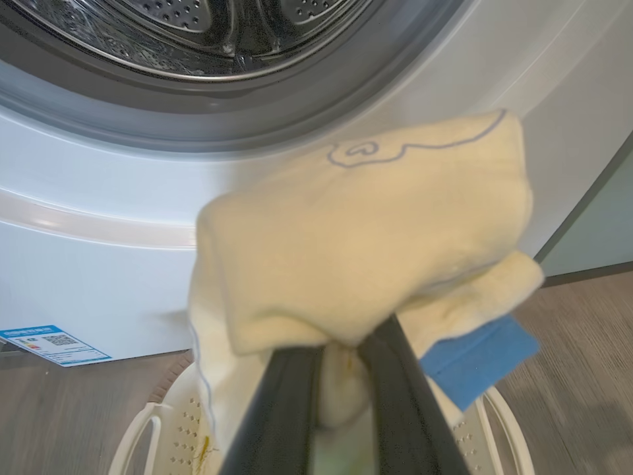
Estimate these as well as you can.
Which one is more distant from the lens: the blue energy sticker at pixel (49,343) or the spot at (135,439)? blue energy sticker at pixel (49,343)
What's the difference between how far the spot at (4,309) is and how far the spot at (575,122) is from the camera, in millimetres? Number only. 117
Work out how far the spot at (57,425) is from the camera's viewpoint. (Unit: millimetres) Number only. 442
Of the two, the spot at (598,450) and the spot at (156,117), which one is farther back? spot at (598,450)
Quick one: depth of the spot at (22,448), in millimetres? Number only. 428
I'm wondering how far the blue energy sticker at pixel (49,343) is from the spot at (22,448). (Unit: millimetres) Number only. 167
